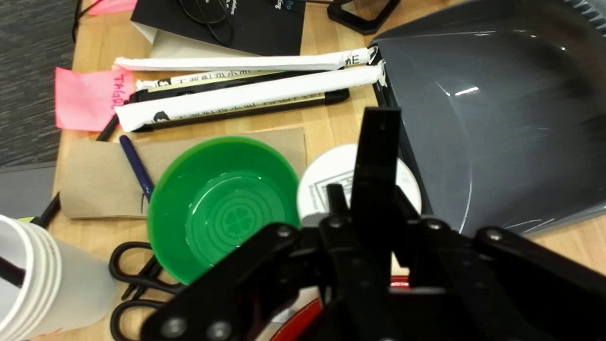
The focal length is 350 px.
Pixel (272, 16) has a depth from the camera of 38.9 cm.
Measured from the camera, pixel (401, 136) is 33.5 cm away.
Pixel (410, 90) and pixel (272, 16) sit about 17.4 cm from each other.
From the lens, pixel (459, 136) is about 32.1 cm away.
